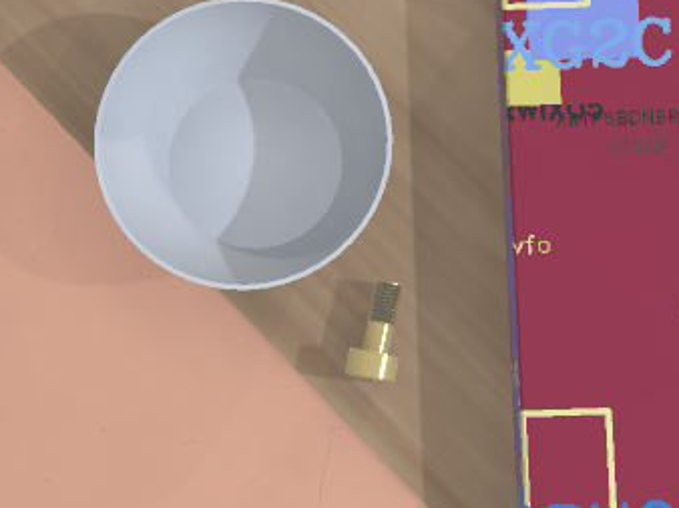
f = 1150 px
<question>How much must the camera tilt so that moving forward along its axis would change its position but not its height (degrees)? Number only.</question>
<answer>83</answer>
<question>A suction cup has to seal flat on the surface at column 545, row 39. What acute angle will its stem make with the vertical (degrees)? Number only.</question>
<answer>0</answer>
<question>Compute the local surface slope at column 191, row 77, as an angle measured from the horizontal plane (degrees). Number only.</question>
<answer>58</answer>
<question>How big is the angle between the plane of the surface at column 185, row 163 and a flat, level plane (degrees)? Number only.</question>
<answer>0</answer>
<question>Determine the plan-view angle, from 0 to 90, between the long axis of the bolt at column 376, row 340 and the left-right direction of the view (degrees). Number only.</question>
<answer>77</answer>
